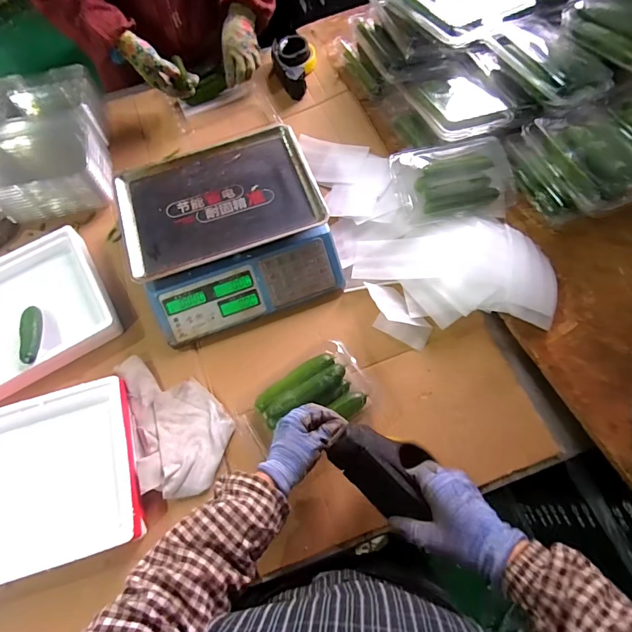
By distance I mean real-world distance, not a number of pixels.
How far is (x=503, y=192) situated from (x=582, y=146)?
0.434ft

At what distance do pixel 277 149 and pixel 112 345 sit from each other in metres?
0.464

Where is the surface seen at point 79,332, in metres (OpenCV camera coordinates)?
(-0.423, 0.030, 0.707)

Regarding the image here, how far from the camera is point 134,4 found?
0.857 m

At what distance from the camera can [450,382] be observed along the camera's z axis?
0.659 metres

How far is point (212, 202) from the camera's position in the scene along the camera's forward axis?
0.709m

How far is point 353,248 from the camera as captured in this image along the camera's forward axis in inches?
29.18

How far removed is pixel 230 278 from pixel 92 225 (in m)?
0.382

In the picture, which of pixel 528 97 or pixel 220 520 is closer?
pixel 220 520

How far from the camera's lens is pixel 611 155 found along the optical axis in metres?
0.670

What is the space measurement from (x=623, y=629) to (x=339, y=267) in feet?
1.797

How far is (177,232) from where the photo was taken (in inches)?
26.83

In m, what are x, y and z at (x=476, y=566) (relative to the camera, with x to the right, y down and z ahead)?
(0.164, 0.257, 0.415)

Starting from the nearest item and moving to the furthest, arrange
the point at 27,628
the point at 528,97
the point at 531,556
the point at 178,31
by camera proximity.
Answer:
the point at 531,556
the point at 27,628
the point at 528,97
the point at 178,31

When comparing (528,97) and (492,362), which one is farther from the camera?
(528,97)

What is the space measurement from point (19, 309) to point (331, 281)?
0.588m

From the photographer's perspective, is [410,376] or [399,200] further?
[399,200]

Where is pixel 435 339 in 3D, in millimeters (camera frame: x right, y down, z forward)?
(201, 39, 682)

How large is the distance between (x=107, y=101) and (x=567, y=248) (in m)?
1.054

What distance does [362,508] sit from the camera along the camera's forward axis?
0.587 metres

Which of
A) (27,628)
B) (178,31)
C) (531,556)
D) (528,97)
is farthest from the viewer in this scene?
(178,31)

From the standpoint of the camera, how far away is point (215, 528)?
42.4cm

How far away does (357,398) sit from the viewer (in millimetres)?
607
